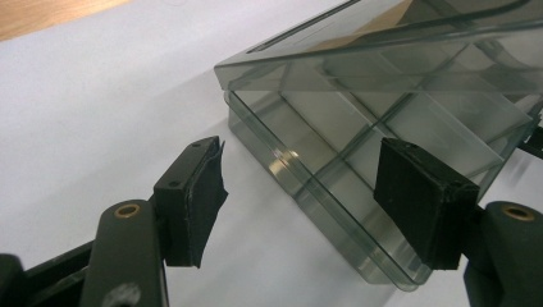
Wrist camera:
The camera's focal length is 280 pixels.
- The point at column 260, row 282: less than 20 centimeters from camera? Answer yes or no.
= Yes.
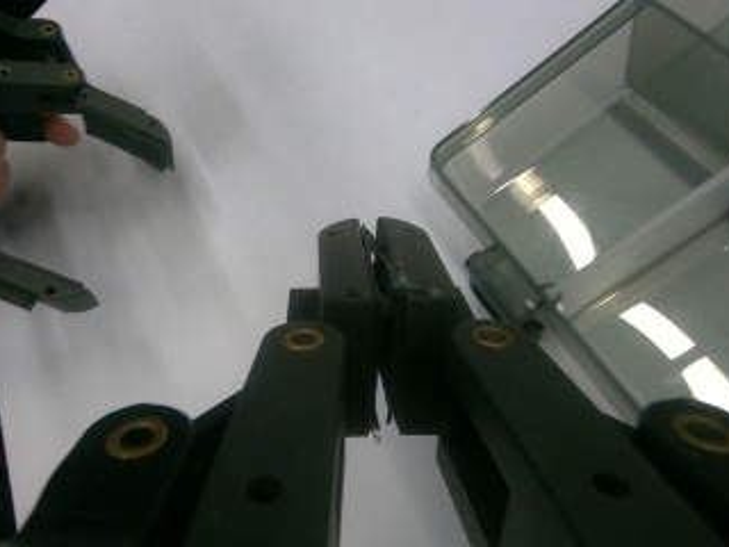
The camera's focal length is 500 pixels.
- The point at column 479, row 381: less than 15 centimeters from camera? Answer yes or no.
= Yes.
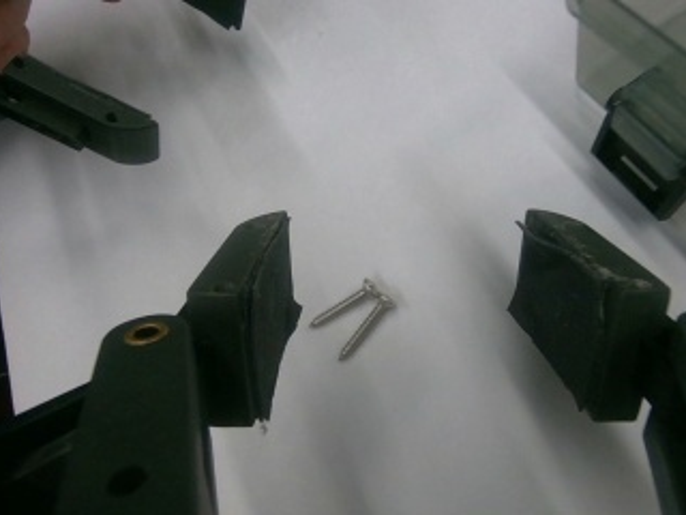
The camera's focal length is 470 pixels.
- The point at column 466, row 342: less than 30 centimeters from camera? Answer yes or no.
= Yes.
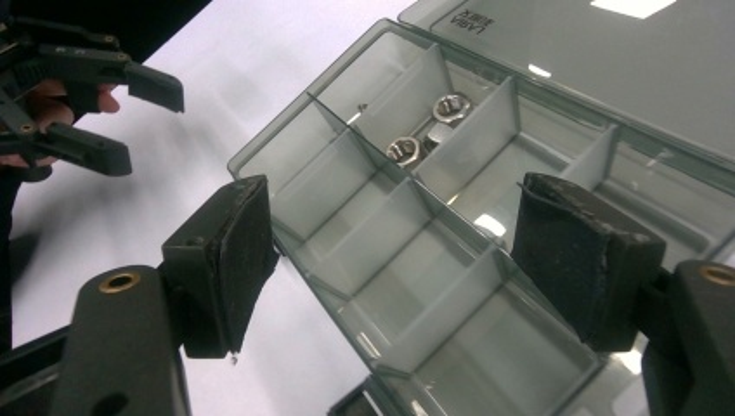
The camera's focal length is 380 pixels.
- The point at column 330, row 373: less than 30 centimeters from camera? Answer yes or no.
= Yes.
